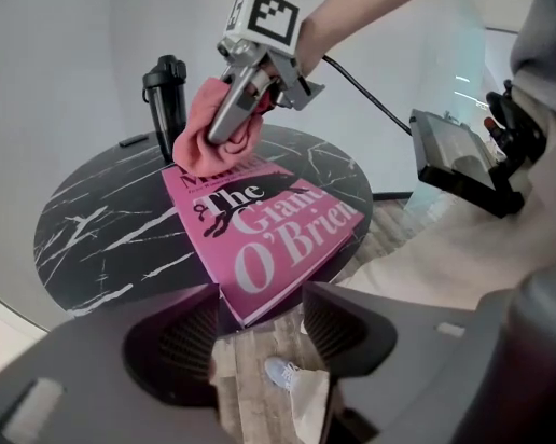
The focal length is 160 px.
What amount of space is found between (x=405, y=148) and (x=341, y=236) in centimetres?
154.1

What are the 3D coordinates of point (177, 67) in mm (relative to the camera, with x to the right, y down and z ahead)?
(-174, -274, 181)

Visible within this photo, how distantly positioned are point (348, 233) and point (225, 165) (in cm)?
16.6

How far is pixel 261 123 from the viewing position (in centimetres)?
20.3

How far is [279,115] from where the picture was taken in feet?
2.641

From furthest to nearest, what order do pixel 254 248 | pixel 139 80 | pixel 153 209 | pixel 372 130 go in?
pixel 372 130, pixel 139 80, pixel 153 209, pixel 254 248

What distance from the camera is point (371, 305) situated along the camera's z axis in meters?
0.059

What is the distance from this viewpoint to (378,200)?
4.807ft

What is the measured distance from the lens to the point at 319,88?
0.624ft

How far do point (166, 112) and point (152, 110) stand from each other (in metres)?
0.038

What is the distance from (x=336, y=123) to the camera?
89.7 cm

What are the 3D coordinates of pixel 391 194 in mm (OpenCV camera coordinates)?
(1136, -250, 1453)

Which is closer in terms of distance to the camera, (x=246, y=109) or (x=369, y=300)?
(x=369, y=300)

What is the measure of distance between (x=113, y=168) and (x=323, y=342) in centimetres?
49.3

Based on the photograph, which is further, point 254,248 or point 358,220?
point 358,220

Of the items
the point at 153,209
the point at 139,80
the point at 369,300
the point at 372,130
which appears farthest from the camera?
the point at 372,130

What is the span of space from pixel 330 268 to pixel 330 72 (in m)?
1.024

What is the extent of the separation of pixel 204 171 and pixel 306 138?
405 millimetres

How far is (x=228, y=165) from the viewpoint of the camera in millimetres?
199

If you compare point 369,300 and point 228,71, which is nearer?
point 369,300

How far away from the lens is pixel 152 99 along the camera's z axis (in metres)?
0.210

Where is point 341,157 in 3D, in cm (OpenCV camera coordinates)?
(16.0, -15.7, 37.8)

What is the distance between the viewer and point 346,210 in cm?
17.6
